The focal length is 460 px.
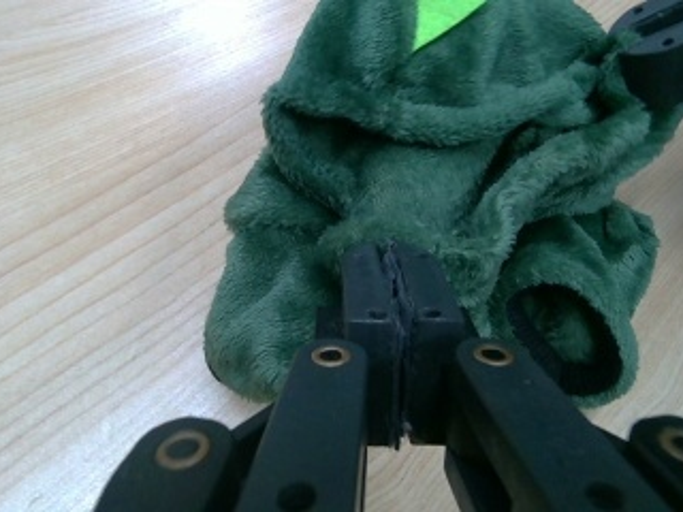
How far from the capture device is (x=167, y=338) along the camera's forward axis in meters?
0.162

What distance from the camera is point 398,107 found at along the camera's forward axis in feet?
0.416

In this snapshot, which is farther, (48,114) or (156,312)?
(48,114)

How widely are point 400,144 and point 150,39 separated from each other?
0.163 m

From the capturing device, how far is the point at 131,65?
0.713 feet

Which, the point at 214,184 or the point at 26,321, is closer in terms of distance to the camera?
the point at 26,321

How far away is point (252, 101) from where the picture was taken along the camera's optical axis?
8.53 inches

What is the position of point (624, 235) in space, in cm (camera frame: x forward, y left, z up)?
(17.1, -10.5, 0.8)

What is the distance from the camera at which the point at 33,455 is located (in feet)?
0.461

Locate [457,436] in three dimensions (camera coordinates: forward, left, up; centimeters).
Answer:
(6.3, -1.6, -2.5)

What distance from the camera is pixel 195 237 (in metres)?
0.181

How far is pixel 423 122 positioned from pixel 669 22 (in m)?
0.086

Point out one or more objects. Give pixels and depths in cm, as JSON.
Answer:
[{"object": "plush", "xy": [440, 161], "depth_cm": 13.4}]

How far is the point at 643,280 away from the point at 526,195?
0.241 ft

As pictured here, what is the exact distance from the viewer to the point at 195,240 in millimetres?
181

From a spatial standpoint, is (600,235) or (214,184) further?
(214,184)

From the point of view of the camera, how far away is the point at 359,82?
129 mm

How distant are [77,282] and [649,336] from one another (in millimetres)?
224
